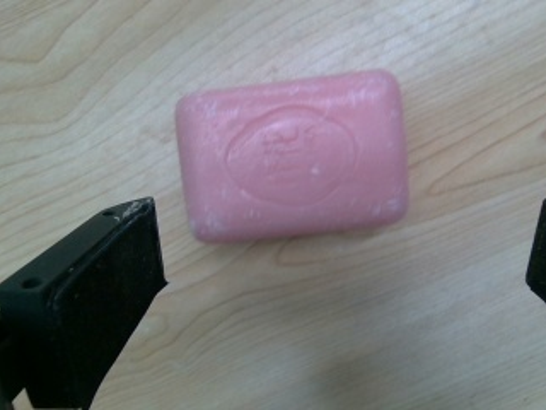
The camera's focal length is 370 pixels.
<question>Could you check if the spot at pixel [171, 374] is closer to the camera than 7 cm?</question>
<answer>No.</answer>
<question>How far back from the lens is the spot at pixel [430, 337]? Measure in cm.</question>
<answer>14.8 cm.</answer>
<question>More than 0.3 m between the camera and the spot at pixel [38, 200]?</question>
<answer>No.</answer>
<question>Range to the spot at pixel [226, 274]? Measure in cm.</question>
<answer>15.6 cm.</answer>
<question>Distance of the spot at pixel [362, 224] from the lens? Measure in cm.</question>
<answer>12.2 cm.</answer>
